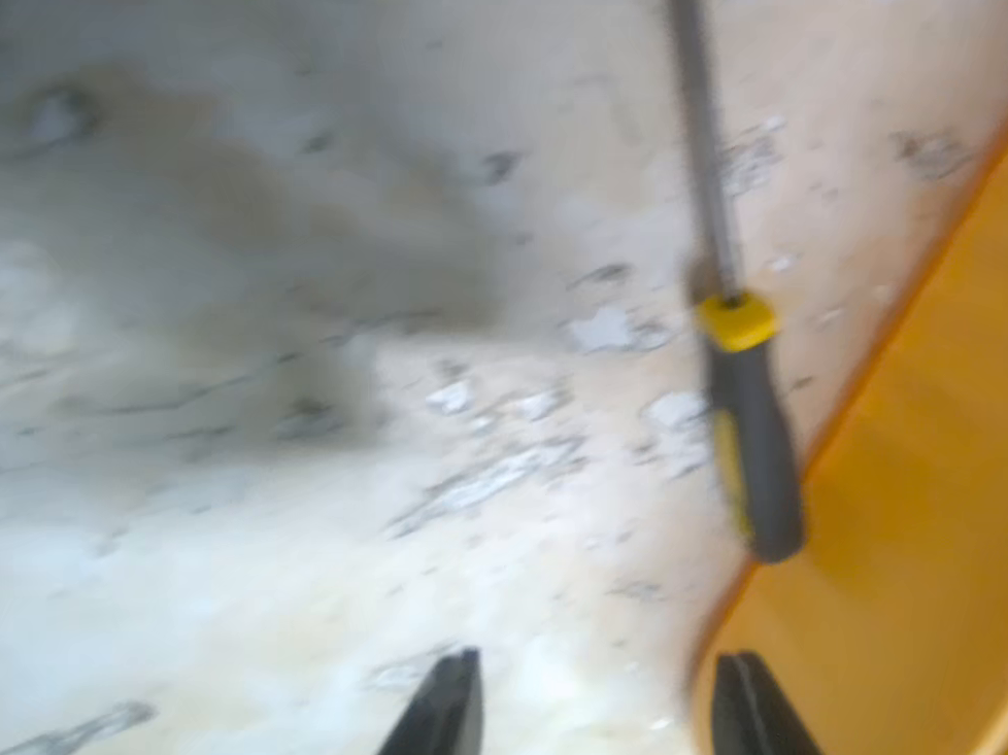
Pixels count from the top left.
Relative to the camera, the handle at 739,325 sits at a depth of 0.137 meters.
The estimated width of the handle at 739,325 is 0.016 meters.
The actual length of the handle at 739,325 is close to 0.058 meters.
